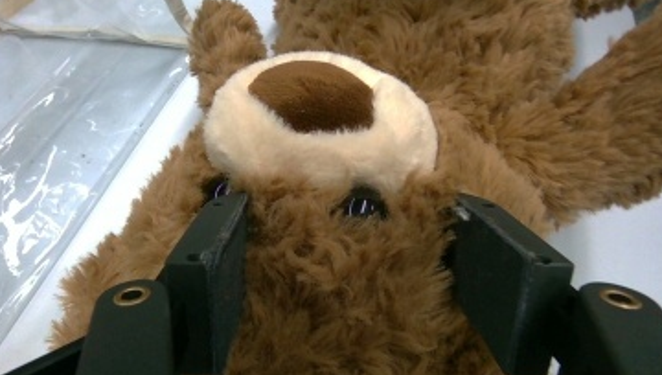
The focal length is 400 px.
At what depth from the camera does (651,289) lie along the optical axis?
0.179 meters

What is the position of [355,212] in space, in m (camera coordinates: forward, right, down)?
(0.102, 0.006, 0.006)

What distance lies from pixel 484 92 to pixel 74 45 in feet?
1.060

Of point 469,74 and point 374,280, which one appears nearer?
point 374,280

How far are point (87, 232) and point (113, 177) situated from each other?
0.038m

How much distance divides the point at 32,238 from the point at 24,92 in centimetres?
13.7

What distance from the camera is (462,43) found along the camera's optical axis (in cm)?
16.3

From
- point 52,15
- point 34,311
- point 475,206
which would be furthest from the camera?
point 52,15

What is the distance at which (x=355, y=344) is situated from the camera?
0.091m

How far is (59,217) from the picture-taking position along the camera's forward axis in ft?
0.726

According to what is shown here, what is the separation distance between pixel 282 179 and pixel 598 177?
0.116m

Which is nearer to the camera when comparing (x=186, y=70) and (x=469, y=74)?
(x=469, y=74)

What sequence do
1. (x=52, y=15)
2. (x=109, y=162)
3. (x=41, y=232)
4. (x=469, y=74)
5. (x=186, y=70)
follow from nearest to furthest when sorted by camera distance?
(x=469, y=74) < (x=41, y=232) < (x=109, y=162) < (x=186, y=70) < (x=52, y=15)

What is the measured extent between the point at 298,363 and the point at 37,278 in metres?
0.183

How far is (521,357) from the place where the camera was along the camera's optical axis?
2.92 inches

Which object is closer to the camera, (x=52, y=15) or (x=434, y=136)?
(x=434, y=136)

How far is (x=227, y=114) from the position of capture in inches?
4.30

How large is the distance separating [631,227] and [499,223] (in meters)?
0.157

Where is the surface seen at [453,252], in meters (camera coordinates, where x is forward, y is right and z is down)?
(0.099, 0.030, 0.016)

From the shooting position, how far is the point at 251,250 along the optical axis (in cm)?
9.7

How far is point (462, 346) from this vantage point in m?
0.094

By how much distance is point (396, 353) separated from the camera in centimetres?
9.1

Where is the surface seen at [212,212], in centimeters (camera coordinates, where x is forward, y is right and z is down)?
(9.0, -2.7, 0.6)
